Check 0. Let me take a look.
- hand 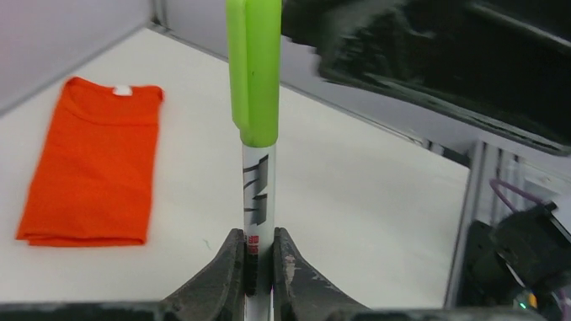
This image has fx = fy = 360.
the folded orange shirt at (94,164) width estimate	6.0 inches
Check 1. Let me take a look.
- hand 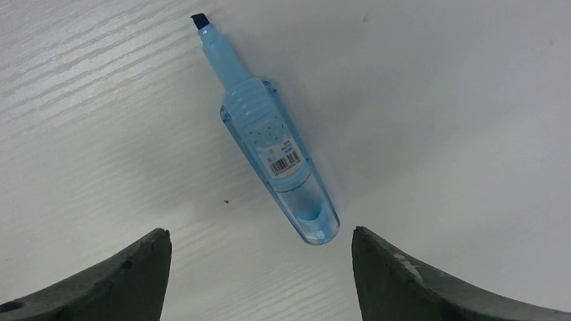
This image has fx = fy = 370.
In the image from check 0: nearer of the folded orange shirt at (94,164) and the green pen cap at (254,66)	the green pen cap
